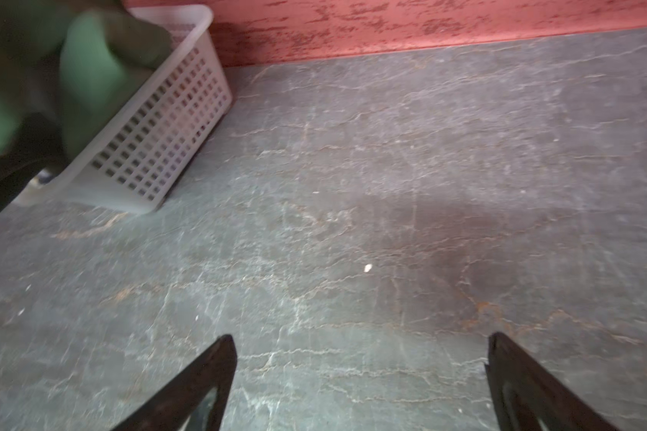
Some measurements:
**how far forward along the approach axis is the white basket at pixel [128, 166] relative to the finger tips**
7.5 inches along the approach axis.

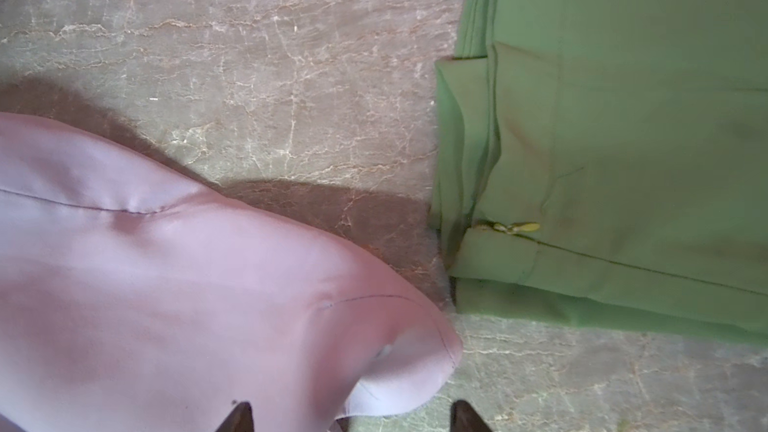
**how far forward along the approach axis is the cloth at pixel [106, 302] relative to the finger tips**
3.9 inches along the approach axis.

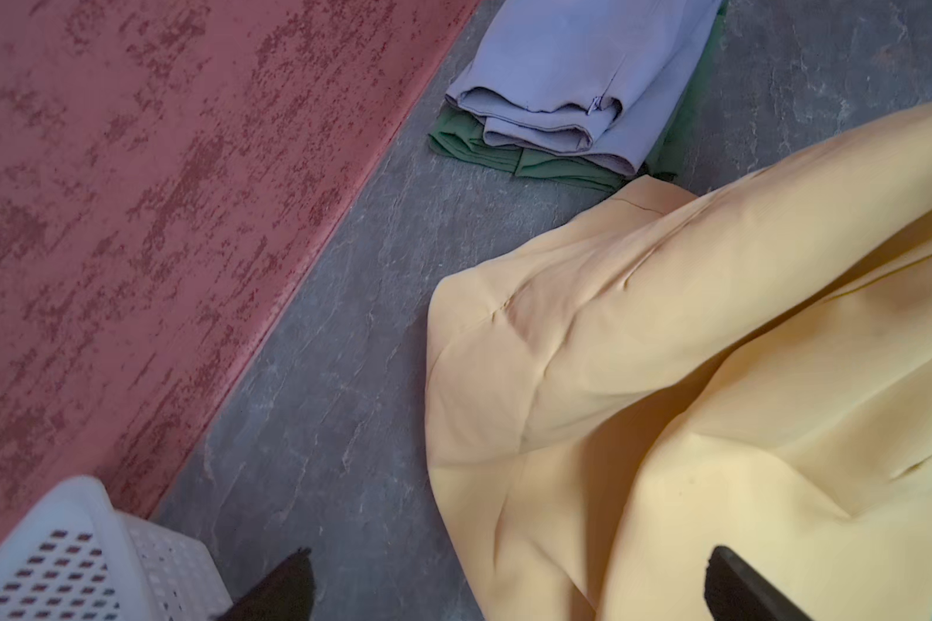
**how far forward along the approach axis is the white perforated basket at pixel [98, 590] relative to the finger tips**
5.2 inches along the approach axis.

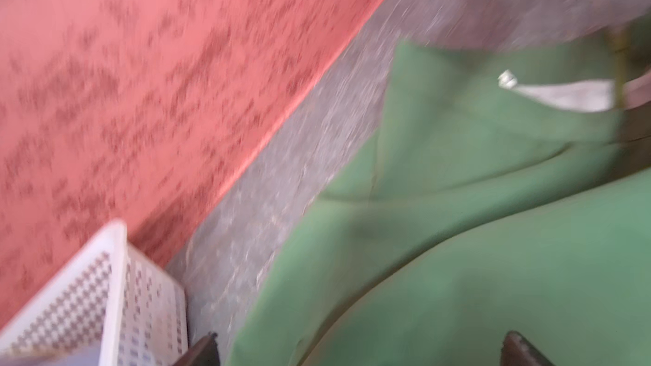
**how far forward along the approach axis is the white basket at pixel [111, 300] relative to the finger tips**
4.9 inches along the approach axis.

